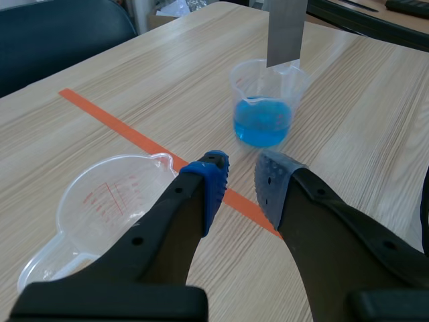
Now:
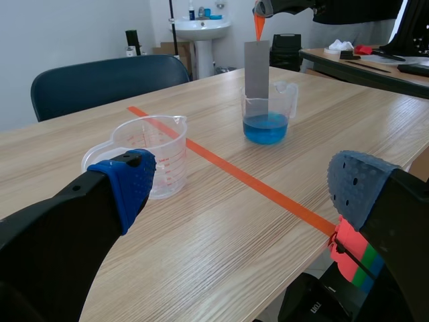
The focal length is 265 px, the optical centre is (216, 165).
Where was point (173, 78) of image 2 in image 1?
[114, 29]
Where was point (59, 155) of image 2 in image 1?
out of view
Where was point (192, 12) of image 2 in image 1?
out of view
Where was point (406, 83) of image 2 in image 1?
[397, 26]
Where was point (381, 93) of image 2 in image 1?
[374, 44]
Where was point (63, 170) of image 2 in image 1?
out of view
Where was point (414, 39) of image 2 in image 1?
out of view
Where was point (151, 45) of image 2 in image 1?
out of view
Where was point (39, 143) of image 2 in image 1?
out of view
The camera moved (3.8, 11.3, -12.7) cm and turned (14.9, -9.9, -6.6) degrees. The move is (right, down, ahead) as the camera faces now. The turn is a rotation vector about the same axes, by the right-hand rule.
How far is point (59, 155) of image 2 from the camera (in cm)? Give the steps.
Match in image 1: out of view, so can't triangulate
Estimated depth ≈ 45.4 cm
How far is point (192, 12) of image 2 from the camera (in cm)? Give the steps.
Match in image 1: out of view, so can't triangulate
Estimated depth ≈ 209.6 cm
